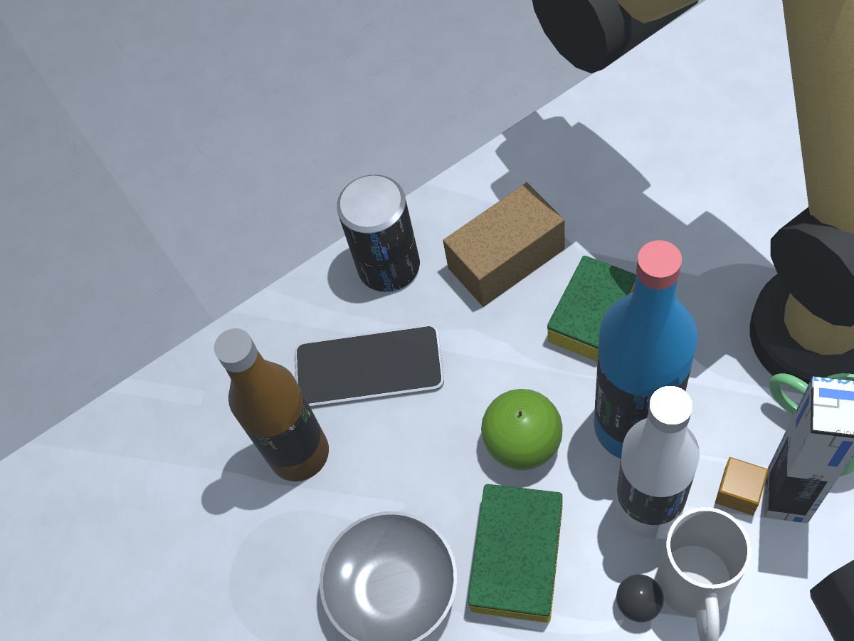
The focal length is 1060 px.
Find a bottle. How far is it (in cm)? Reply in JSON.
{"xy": [657, 466], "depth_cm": 81.3}
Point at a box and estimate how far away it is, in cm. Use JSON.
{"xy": [504, 243], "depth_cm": 104.4}
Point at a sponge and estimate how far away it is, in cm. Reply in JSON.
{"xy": [516, 553], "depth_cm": 92.6}
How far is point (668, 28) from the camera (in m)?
1.220
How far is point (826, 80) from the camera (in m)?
0.732
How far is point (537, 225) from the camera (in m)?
1.050
